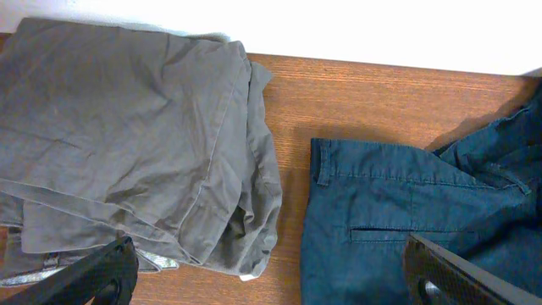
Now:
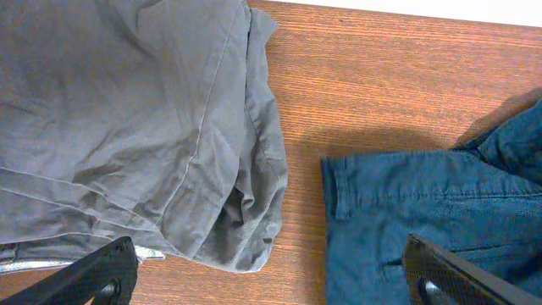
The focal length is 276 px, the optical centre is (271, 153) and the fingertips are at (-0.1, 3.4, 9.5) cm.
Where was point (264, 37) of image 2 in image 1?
[262, 85]
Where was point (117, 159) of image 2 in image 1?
[143, 183]
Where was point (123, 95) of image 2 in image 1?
[149, 132]
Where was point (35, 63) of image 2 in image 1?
[82, 108]
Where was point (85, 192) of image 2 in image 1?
[115, 211]
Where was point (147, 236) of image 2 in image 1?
[166, 247]
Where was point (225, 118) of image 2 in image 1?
[231, 150]
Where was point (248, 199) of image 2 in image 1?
[249, 215]
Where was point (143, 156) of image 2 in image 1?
[164, 180]
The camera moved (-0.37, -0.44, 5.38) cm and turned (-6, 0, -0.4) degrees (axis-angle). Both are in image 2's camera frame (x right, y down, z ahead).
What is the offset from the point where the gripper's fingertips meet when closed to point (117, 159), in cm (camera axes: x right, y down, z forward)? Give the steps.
Match in image 1: (143, 183)
Lens distortion: small
Without the rotation = (143, 183) rotated by (6, 0, 0.4) degrees = (144, 153)
Shift in x = 144 - 117 = 27 px
Pixels from centre = 144 - 271 = -127 px
Depth = (focal length · move right - pixels from centre · move ahead) / shift = (276 · (-0.37) - (-127) · 5.38) / 27 = (-102.12 - (-683.26)) / 27 = 581.14 / 27 = 21.5 cm
Right of the camera = (x - centre x) · depth / focal length = (117 - 271) · 21.5 / 276 = -12.0 cm
Down from the camera = (y - centre y) · depth / focal length = (159 - 153) · 21.5 / 276 = 0.5 cm
Offset = (right, down, depth) - fingertips = (-12.0, 0.5, 21.5) - (-0.1, 3.4, 9.5) = (-11.9, -2.9, 12.0) cm
Would closing now pinch that exact spot? no
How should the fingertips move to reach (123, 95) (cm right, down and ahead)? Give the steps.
Match in image 1: (149, 132)
Lens distortion: small
Without the rotation = (149, 132) rotated by (6, 0, 0.4) degrees = (148, 102)
Shift in x = 148 - 123 = 25 px
Pixels from centre = 148 - 271 = -123 px
Depth = (focal length · move right - pixels from centre · move ahead) / shift = (276 · (-0.37) - (-123) · 5.38) / 25 = (-102.12 - (-661.74)) / 25 = 559.62 / 25 = 22.4 cm
Right of the camera ≈ -12.2 cm
Down from the camera ≈ -4.7 cm
Offset = (right, down, depth) - fingertips = (-12.2, -4.7, 22.4) - (-0.1, 3.4, 9.5) = (-12.1, -8.1, 12.9) cm
Would closing now pinch that exact spot? no
